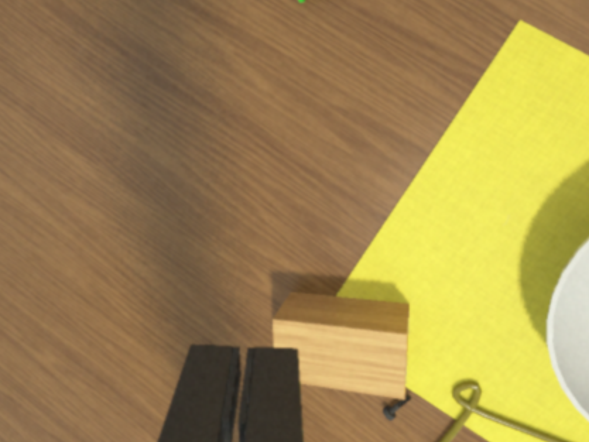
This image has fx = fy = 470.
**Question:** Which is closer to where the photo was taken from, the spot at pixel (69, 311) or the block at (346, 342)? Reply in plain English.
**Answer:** The nearer one is the block at (346, 342).

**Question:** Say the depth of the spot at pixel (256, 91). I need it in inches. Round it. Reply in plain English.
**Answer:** Estimated at 15 inches.

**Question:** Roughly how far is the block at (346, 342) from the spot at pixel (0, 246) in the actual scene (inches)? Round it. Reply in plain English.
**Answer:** Approximately 15 inches.

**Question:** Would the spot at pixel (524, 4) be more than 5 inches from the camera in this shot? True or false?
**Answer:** True

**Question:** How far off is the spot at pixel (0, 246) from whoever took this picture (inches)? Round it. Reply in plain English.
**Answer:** Its depth is about 19 inches.

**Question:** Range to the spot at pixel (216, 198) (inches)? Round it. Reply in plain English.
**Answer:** Around 16 inches.

